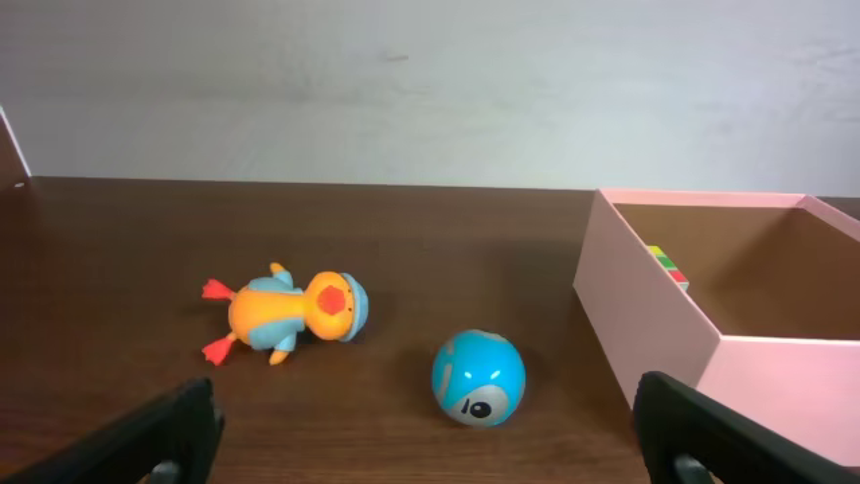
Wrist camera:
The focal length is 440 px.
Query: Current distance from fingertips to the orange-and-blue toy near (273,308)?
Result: 9.6 in
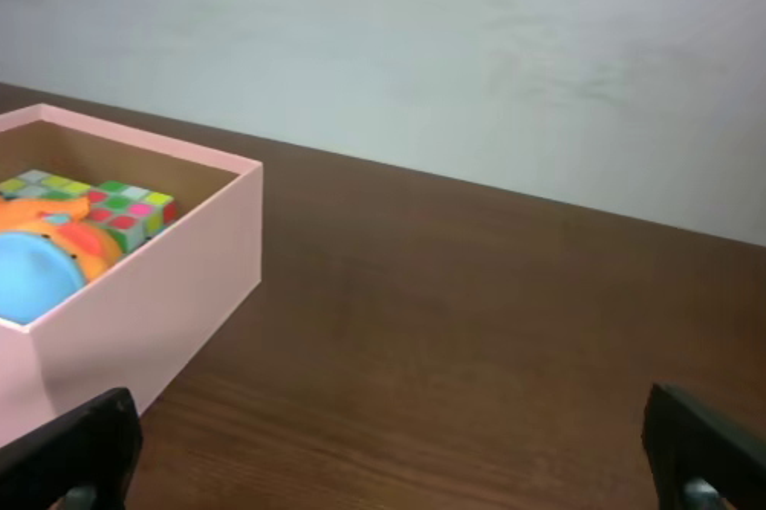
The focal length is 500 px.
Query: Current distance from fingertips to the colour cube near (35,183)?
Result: 14.7 in
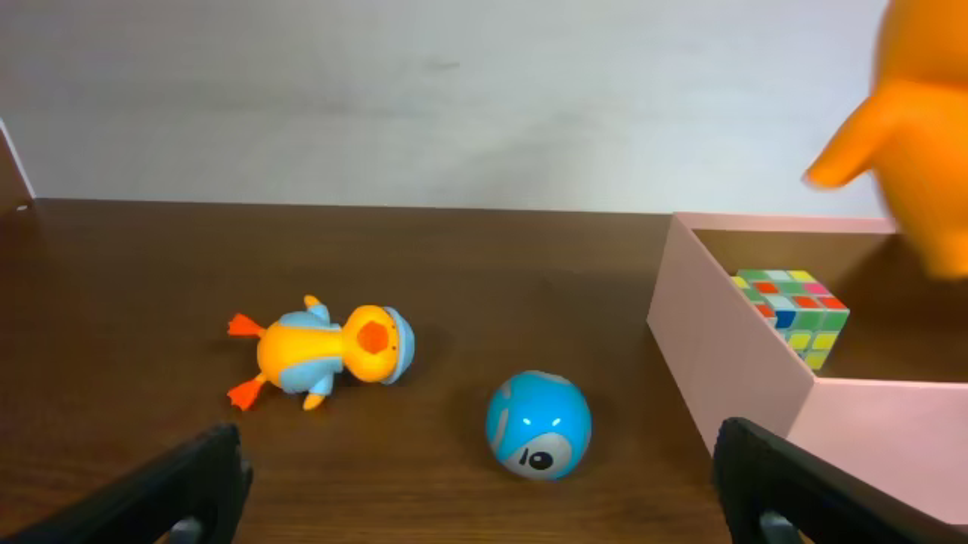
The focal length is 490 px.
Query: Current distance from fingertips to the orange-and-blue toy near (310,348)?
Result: 9.6 in
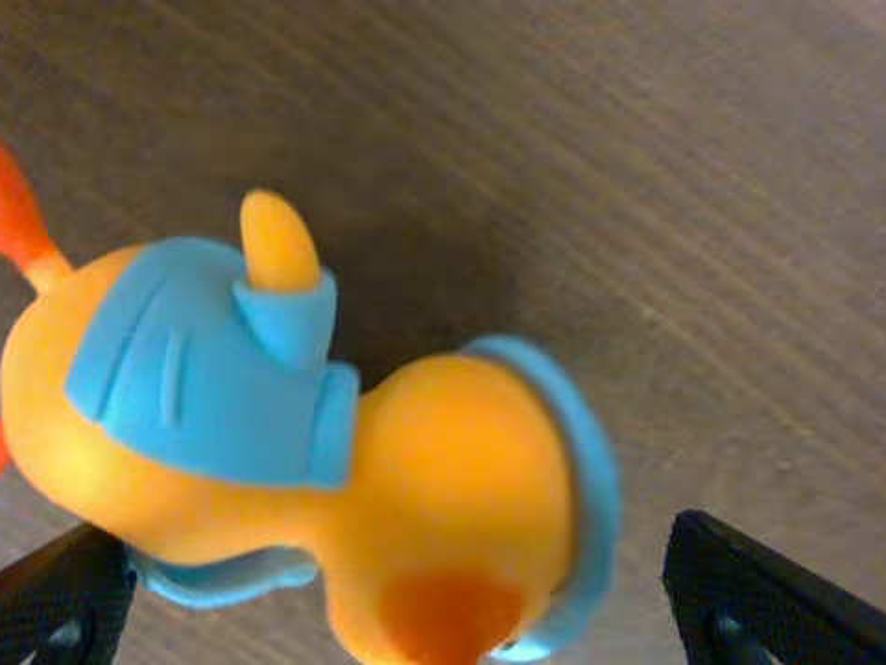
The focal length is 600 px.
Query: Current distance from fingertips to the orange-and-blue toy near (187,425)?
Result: 1.5 in
